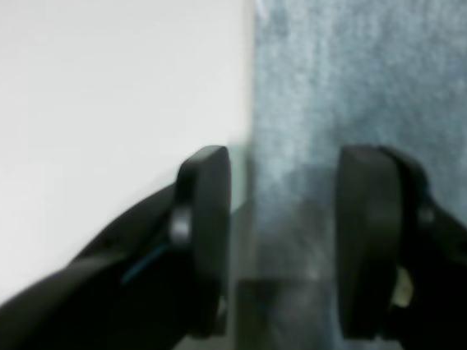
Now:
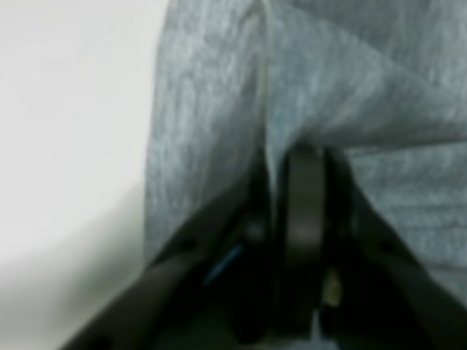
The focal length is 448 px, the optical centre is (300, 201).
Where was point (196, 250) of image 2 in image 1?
on the gripper
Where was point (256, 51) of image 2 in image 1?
moved
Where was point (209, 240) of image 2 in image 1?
on the gripper
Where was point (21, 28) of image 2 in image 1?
out of view
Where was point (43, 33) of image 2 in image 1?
out of view
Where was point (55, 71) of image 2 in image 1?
out of view
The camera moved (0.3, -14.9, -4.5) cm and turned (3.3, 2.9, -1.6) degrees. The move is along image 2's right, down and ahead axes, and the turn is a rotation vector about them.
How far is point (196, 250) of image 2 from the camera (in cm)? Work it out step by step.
Match in image 1: it moves with the camera, so can't triangulate
Depth by eye ~ 8.5 cm
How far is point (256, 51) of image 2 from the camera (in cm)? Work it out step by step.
Match in image 1: it moved, so can't triangulate
Depth by eye ~ 11.4 cm
